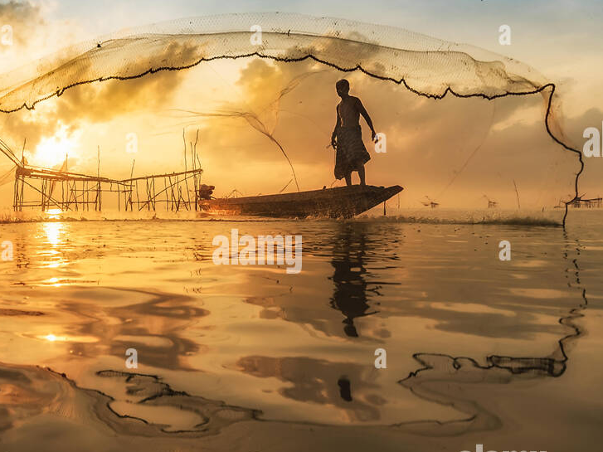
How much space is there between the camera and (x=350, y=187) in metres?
25.8

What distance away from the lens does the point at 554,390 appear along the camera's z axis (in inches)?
156

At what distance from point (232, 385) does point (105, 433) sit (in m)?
1.11

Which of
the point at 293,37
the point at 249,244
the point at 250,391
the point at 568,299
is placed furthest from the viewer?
the point at 249,244

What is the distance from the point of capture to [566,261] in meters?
12.4

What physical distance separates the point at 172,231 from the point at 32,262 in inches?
456

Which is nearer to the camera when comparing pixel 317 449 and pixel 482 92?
pixel 317 449

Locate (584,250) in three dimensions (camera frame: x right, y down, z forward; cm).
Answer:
(769, 73, 1554)

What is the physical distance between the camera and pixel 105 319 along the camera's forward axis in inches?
232

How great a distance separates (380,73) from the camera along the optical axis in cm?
1256

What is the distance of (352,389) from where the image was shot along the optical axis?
3.86m

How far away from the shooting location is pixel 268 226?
24.8 m

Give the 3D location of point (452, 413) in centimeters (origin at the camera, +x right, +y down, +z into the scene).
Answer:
(97, 121, 346)

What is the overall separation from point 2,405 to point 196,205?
119 ft

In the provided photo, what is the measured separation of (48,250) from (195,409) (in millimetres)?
12469

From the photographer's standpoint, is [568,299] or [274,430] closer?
[274,430]

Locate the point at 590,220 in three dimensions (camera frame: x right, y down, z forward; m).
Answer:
(24.01, -0.25, 47.91)

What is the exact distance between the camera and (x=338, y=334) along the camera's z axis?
538cm

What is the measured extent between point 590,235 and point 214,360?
22047 millimetres

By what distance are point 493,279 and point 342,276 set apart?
98.6 inches

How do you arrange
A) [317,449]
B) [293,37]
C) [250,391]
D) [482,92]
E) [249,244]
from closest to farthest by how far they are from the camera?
[317,449] → [250,391] → [293,37] → [482,92] → [249,244]

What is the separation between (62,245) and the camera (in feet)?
54.0

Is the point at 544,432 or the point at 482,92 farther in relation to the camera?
the point at 482,92
